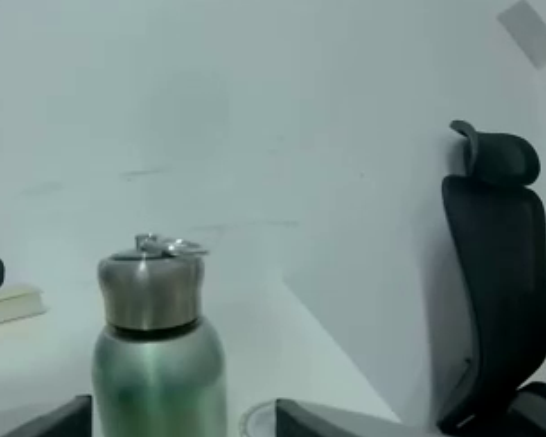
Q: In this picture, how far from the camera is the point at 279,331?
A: 37.4 centimeters
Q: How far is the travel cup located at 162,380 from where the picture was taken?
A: 9.8 centimeters
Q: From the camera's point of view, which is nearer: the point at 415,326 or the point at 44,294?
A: The point at 44,294
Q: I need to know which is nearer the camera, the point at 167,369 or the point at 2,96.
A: The point at 167,369
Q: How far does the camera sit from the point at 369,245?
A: 74.2 centimeters
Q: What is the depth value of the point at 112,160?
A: 64.2 centimeters
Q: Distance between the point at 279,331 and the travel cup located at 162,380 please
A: 29.6 centimeters
